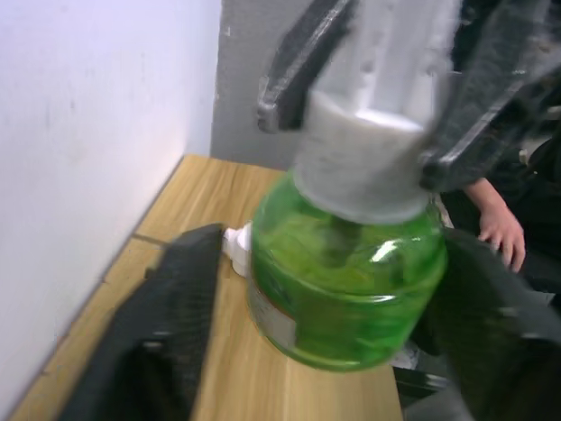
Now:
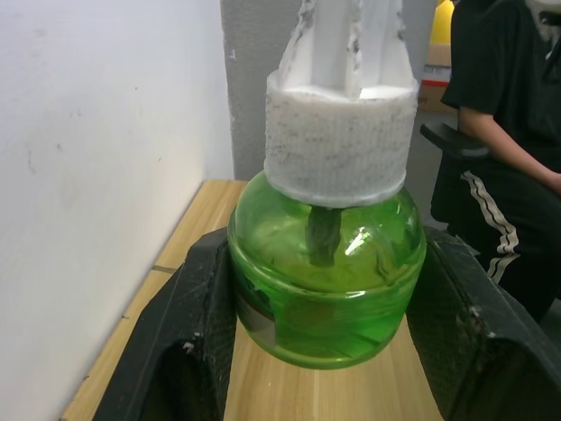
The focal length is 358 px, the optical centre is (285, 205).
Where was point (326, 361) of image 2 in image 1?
on the gripper
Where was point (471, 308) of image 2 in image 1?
on the gripper
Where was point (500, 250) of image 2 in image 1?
hidden
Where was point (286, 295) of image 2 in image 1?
moved
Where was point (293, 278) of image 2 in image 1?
moved
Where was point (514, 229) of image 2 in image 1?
hidden
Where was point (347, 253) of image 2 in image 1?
moved
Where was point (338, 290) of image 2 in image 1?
moved
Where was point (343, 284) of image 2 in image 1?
moved
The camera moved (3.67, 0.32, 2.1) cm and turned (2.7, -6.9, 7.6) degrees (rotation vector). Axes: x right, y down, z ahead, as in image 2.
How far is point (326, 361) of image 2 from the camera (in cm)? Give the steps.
In image 1: it moves with the camera, so can't triangulate
Depth ~ 7.5 cm
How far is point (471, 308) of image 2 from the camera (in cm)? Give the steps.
In image 1: it moves with the camera, so can't triangulate
Depth ~ 5.9 cm
